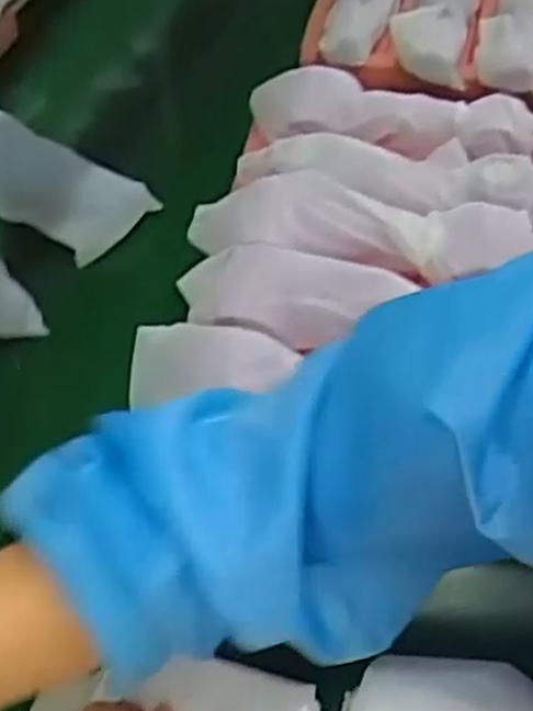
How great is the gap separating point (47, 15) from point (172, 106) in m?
0.19

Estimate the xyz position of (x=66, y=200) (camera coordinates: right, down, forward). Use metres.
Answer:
(-0.169, -0.127, 0.760)

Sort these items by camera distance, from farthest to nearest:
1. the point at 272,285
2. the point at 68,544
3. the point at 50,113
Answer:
the point at 50,113 > the point at 272,285 > the point at 68,544

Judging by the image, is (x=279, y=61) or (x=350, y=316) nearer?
(x=350, y=316)

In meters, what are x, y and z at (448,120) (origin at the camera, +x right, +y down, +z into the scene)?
(0.155, -0.196, 0.766)

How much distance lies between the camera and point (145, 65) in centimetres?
122.8

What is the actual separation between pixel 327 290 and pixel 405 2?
0.53 metres

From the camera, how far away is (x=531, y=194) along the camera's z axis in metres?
0.68

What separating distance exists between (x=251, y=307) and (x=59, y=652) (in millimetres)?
298

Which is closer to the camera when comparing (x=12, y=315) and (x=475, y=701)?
(x=475, y=701)

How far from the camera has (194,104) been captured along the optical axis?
124.5 centimetres

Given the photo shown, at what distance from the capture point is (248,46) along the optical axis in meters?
1.22

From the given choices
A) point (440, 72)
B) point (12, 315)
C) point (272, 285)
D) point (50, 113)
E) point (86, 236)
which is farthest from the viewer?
point (50, 113)

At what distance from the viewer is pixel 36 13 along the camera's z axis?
113.0 centimetres

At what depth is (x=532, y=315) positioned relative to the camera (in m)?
0.29

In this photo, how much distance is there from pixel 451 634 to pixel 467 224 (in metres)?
0.29

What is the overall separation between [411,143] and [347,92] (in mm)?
69

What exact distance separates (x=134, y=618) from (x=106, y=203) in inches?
19.22

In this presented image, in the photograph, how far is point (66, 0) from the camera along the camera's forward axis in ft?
3.83

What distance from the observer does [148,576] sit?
344 millimetres

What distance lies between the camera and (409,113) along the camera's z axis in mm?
762

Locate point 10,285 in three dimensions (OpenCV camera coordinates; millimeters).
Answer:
(-192, -50, 667)

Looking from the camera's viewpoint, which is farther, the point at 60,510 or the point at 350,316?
the point at 350,316
